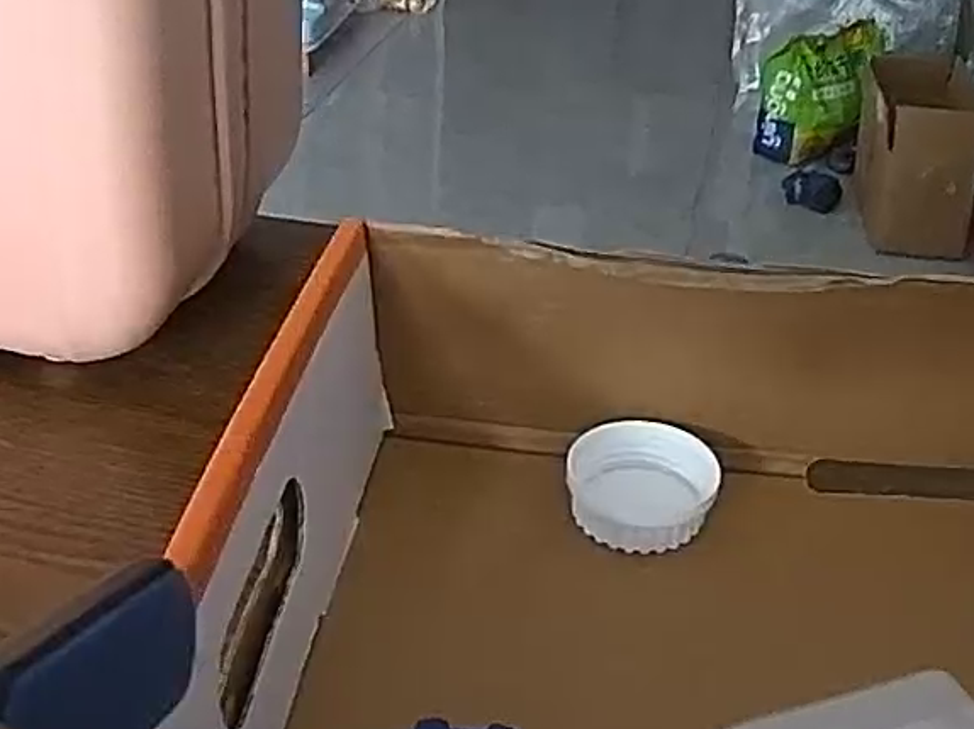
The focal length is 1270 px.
The vertical direction in the picture that takes the white cap at (643, 485) to the open cardboard box at (881, 350) is up.
Since the open cardboard box at (881, 350) won't move, the white cap at (643, 485) must go to the right in the image to meet it.
